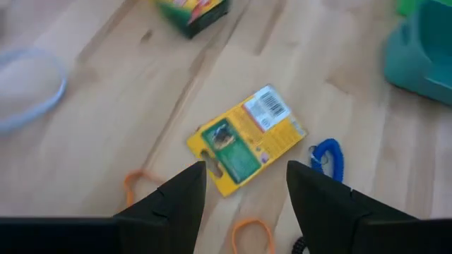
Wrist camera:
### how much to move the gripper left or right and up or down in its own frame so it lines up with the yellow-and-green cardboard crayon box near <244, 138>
Right: 0.2 in, down: 1.3 in.

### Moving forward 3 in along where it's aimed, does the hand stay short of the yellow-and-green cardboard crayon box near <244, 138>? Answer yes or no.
Yes.

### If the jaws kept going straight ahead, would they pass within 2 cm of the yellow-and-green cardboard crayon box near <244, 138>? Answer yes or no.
No.

